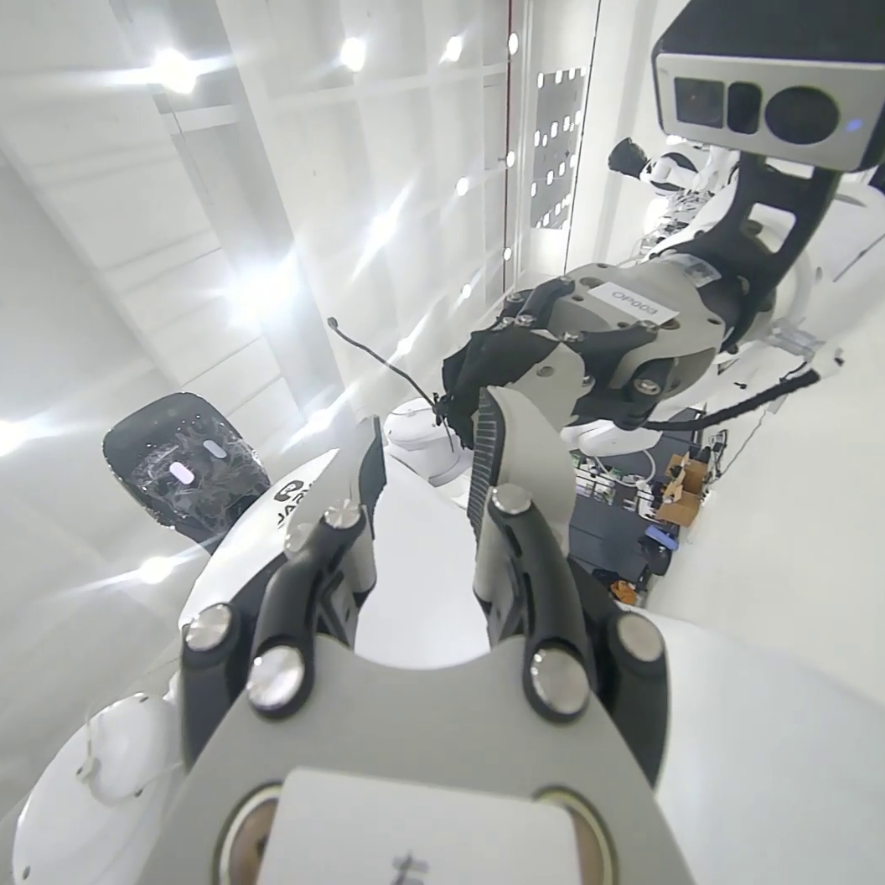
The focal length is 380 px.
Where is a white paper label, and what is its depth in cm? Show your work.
Position in the image: (609, 293)
Edges: (594, 287), (667, 320)
Size in the image = √((667 − 594)² + (320 − 287)²) = 80 px
Actual size ≈ 3.4 cm
Distance from the camera = focal length × actual size ÷ size in the image = 380 × 3.4 ÷ 80 = 16.1 cm
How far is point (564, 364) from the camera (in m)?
0.130
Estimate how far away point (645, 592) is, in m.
4.293
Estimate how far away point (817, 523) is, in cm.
186.8
